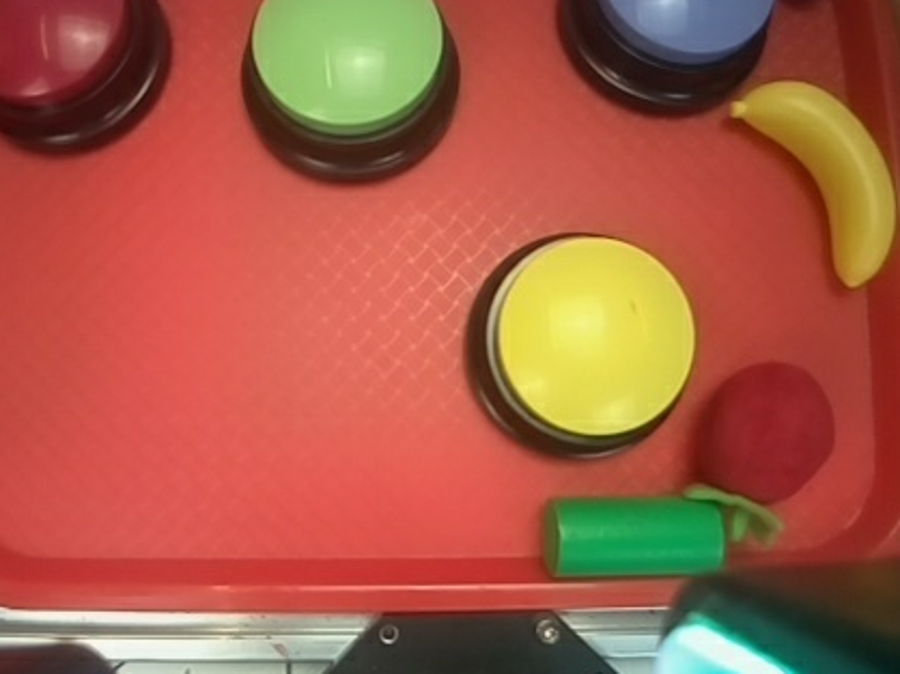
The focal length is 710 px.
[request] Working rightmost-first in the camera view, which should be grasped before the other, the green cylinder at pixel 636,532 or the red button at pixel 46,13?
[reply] the green cylinder
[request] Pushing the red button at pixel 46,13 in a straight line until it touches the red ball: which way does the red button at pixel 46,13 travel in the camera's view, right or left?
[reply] right
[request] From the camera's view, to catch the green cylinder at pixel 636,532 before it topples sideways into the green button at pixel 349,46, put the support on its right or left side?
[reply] left
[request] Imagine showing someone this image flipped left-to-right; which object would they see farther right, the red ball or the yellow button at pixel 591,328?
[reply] the yellow button
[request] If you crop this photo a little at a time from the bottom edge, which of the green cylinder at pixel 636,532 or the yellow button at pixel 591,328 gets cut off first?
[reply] the green cylinder
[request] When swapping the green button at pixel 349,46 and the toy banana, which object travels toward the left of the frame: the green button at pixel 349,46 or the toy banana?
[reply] the toy banana
